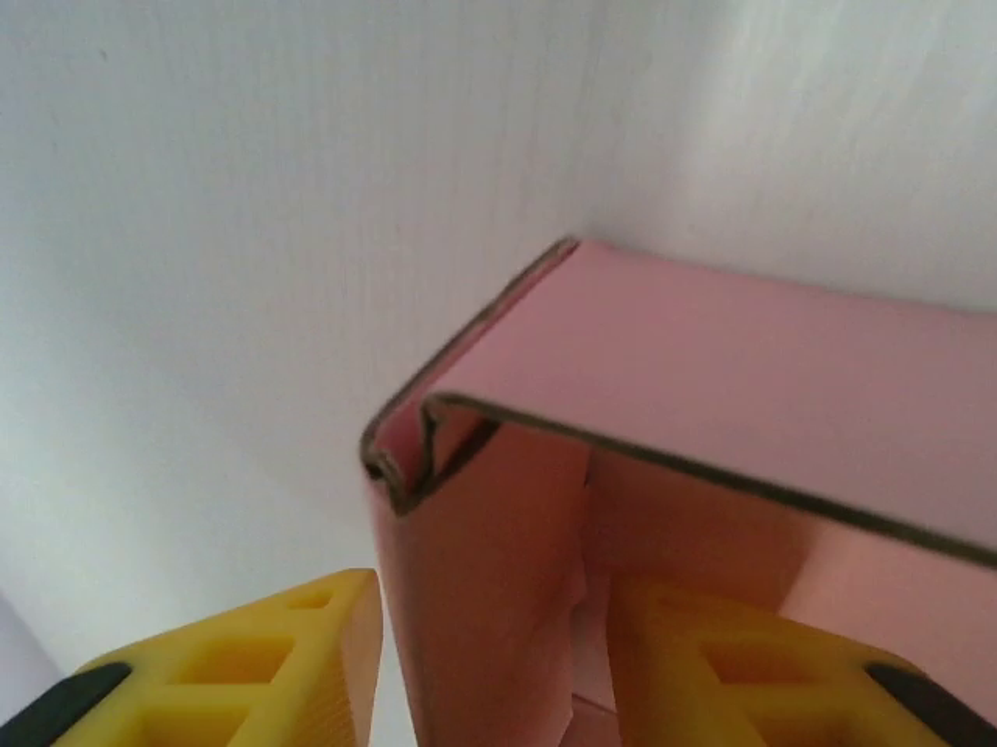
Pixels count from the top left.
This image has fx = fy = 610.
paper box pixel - <732, 366>
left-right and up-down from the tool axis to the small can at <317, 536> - Not in the image
